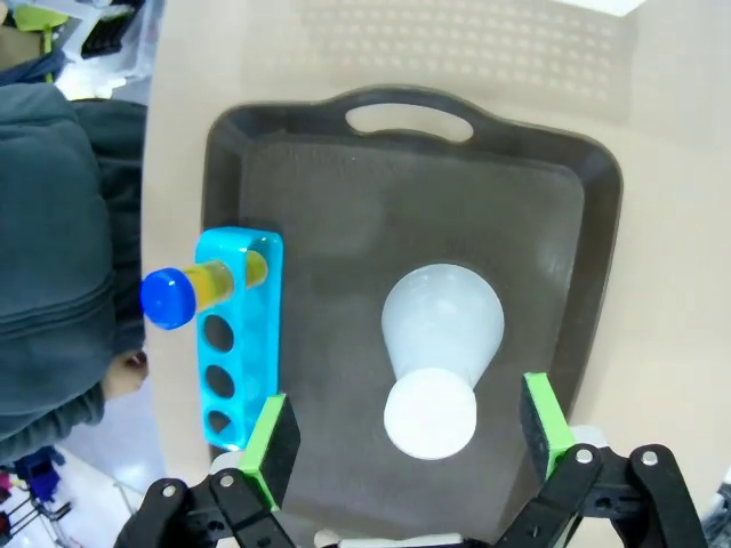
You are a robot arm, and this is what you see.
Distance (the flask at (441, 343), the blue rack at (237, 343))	15 cm.
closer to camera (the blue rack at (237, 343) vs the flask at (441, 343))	The flask.
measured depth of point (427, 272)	28 cm.
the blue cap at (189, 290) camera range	21 cm.
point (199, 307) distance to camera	23 cm.
